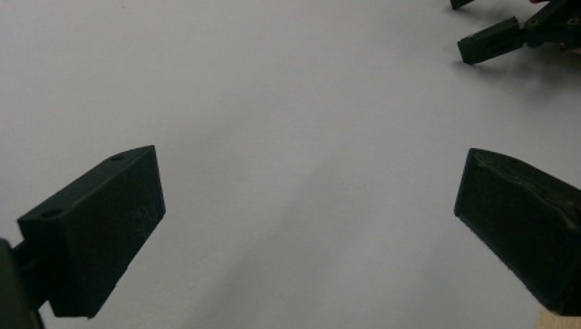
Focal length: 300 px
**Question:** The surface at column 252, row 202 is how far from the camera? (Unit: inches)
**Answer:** 6.9

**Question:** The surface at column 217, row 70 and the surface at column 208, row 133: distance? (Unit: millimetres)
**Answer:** 61

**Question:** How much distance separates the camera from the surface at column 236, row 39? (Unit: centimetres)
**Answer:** 24.9

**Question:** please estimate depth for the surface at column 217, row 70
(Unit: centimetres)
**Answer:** 22.9

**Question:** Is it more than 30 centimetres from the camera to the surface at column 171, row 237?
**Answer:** No.

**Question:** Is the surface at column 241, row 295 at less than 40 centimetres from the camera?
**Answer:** Yes.

